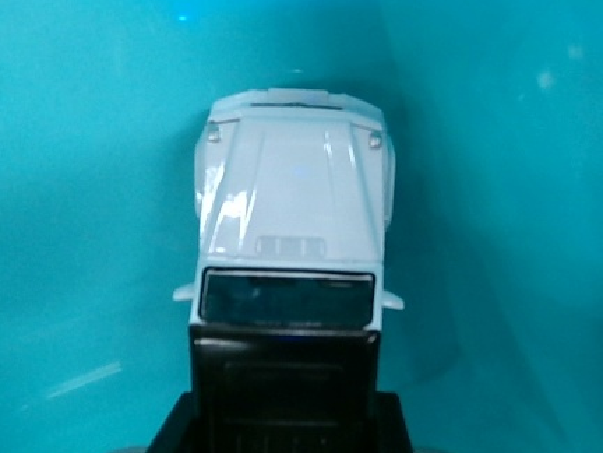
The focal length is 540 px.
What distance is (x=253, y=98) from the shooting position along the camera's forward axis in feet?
0.47

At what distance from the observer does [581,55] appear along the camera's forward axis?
10.4cm

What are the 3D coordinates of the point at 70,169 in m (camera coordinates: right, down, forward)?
(-0.065, -0.016, 0.156)

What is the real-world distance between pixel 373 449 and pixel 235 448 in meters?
0.04

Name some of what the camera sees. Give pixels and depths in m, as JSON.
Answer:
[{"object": "cyan bin", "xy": [45, 168], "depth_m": 0.155}, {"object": "white jeep toy", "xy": [291, 202], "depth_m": 0.131}]

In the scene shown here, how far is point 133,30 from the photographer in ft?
0.47

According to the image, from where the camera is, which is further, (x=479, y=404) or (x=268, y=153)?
(x=479, y=404)

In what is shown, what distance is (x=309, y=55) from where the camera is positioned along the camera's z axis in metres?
0.15

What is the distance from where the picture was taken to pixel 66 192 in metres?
0.16

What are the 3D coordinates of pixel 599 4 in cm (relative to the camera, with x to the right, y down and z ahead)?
(5.6, -4.1, 9.7)

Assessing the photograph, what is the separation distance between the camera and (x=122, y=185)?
6.31 inches

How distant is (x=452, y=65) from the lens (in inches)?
5.42

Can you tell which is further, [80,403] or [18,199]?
[80,403]

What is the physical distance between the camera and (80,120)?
15.1 cm

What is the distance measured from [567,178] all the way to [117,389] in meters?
0.16

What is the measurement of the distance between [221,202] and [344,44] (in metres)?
0.06

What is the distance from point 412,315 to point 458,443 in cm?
5.3

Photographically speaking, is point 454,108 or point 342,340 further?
point 454,108
